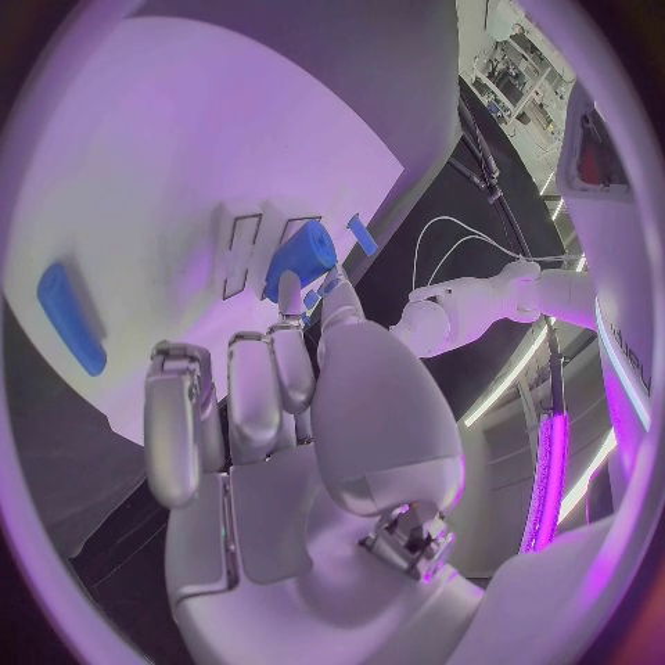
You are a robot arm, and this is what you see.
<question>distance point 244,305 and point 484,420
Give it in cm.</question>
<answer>331.2</answer>
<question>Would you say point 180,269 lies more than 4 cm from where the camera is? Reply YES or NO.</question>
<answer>YES</answer>
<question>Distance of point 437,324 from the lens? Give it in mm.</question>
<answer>289</answer>
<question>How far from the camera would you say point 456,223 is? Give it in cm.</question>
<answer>51.7</answer>
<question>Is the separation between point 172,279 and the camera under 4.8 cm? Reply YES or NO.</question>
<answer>NO</answer>
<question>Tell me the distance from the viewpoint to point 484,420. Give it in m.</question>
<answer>2.091</answer>
